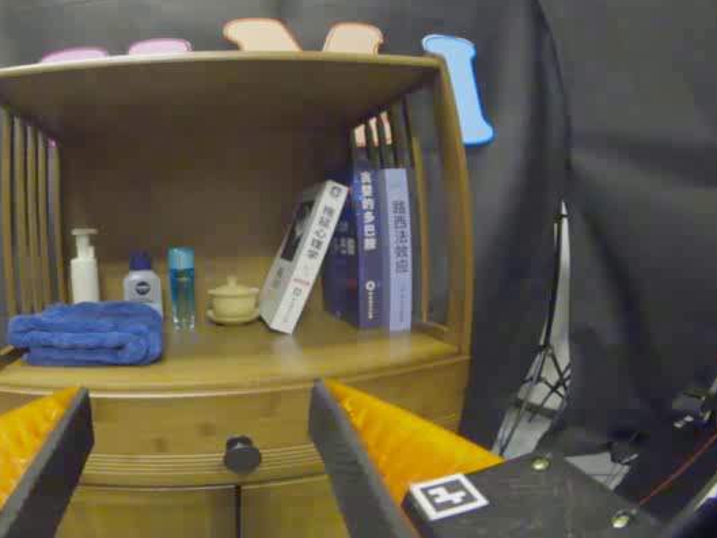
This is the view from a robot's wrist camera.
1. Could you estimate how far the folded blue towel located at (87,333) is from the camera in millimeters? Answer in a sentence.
The estimated depth of the folded blue towel located at (87,333) from the camera is 420 millimetres.
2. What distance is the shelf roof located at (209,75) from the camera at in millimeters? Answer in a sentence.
The distance between the camera and the shelf roof located at (209,75) comes out to 456 millimetres.
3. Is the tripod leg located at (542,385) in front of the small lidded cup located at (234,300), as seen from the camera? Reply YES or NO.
NO
